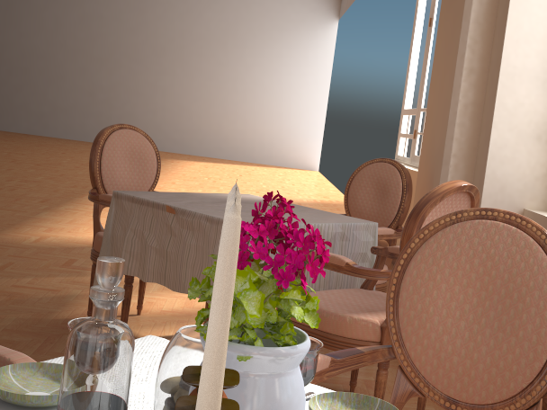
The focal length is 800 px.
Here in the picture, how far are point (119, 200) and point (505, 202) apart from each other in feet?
5.51

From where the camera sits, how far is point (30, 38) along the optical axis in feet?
58.1

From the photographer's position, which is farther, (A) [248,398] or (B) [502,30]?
(B) [502,30]

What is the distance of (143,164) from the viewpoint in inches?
156

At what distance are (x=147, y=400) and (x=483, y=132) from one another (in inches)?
113

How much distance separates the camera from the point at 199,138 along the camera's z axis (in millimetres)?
18005

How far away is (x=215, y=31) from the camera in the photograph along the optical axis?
58.3ft

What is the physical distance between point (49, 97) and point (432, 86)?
1496cm

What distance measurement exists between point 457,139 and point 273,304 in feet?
10.2

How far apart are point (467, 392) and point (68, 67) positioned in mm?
17285

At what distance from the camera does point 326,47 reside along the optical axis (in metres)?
17.8

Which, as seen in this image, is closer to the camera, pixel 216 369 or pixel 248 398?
pixel 216 369

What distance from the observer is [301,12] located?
1773 cm

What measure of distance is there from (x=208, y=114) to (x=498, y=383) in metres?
16.7

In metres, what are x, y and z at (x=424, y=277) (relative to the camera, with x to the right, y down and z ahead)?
(0.30, 0.15, 1.60)

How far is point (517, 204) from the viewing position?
3.53 metres

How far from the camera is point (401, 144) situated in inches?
301

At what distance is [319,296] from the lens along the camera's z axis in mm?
2933

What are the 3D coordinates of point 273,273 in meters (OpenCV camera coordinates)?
(0.00, 0.06, 0.68)

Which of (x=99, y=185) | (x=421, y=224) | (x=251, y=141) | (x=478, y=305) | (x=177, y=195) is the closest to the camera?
(x=478, y=305)

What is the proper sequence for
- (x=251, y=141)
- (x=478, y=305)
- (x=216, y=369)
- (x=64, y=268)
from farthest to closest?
1. (x=251, y=141)
2. (x=64, y=268)
3. (x=478, y=305)
4. (x=216, y=369)

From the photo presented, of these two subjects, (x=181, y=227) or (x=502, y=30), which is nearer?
(x=181, y=227)

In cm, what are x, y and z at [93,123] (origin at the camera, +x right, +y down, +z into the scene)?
(-396, -181, 1793)
